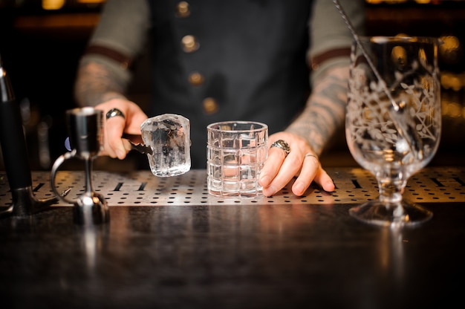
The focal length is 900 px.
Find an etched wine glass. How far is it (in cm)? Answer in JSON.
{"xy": [393, 121], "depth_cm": 96.6}
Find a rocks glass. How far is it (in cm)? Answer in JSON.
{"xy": [235, 157], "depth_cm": 107.3}
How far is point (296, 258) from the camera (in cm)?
88.7
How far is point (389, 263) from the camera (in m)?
0.872
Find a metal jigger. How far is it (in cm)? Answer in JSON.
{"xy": [85, 151], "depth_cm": 96.4}
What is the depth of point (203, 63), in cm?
156.6
